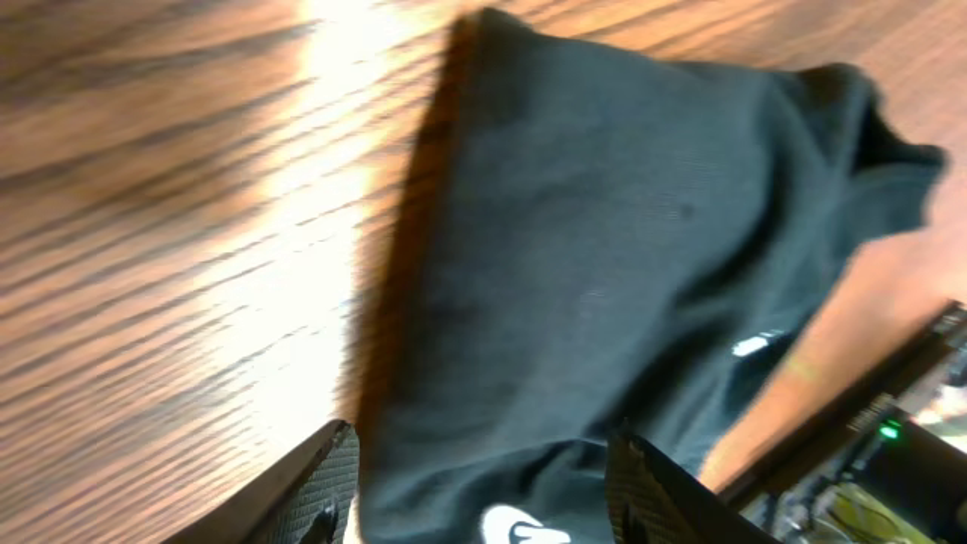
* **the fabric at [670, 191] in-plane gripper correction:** 5 centimeters right, then 4 centimeters up
